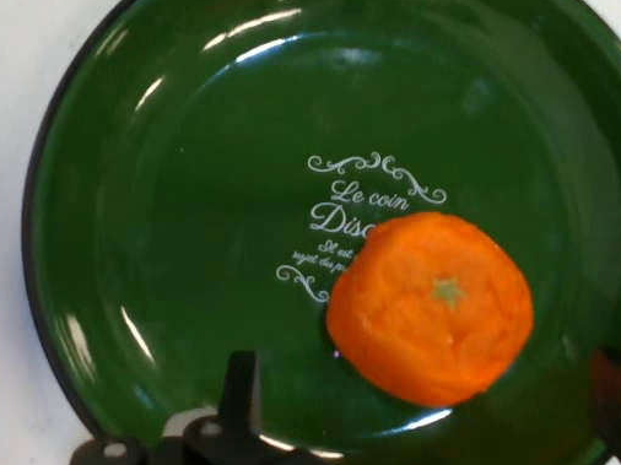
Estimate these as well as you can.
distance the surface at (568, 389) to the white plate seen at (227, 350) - Not visible
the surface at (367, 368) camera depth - 9.8 inches
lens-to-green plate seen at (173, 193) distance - 11.0 inches
